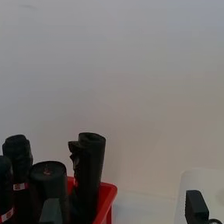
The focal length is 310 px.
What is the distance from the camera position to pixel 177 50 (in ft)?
1.652

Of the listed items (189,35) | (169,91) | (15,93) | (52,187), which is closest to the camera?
(52,187)

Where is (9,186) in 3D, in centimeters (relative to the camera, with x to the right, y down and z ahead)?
(-12.8, 9.3, 38.7)

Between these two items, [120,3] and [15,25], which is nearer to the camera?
[120,3]

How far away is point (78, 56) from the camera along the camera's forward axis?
56.0 centimetres

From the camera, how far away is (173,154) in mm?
561

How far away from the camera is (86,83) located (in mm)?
571

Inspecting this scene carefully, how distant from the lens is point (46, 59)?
1.905 ft

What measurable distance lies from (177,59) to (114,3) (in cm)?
14.1

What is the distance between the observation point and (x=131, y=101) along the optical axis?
21.86 inches

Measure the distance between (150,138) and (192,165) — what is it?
91mm

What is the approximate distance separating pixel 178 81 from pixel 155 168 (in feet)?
0.569

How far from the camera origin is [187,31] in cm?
48.9

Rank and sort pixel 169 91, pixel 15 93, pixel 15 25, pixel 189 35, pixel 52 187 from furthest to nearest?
pixel 15 93
pixel 15 25
pixel 169 91
pixel 189 35
pixel 52 187

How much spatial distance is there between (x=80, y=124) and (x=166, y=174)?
19.2 cm

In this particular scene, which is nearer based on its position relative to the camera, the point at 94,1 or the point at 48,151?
the point at 94,1

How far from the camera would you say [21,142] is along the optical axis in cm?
44.9

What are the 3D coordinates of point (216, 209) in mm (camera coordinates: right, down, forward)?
(162, 151, 472)

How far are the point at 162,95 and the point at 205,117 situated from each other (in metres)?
0.083

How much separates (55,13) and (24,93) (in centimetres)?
17.1

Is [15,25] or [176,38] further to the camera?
[15,25]

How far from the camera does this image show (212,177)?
46.2 centimetres

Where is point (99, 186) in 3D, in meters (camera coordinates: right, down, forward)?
(-0.018, 0.114, 0.474)
